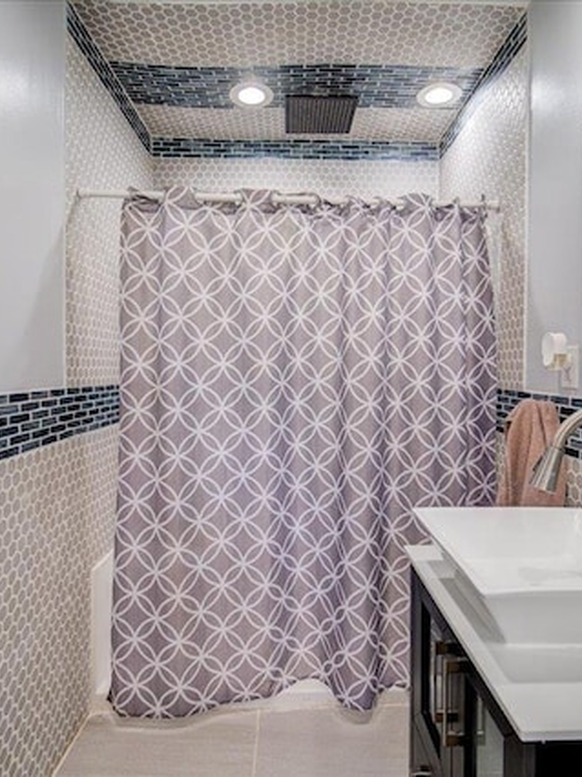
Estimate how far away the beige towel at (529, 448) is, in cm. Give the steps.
Edges: (532, 398), (531, 506)
True size ≈ 32.3 cm
Size in the image = √((532 − 531)² + (506 − 398)²) = 108 px
Focal length ≈ 500 px
Depth = focal length × true size / size in the image = 500 × 32.3 / 108 = 149.5 cm
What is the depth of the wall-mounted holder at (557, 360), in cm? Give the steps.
Edges: (561, 332), (561, 388)
True size ≈ 15.7 cm
Size in the image = 388 − 332 = 56 px
Depth = focal length × true size / size in the image = 500 × 15.7 / 56 = 140.2 cm
